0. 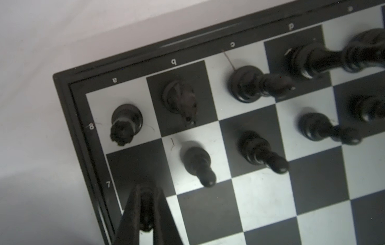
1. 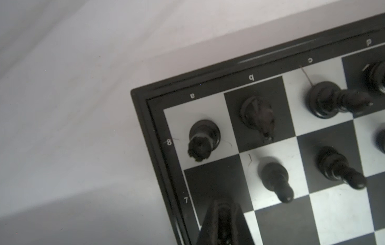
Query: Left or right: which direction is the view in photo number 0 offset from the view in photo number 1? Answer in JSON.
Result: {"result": "right"}
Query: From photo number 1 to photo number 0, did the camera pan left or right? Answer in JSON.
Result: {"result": "right"}
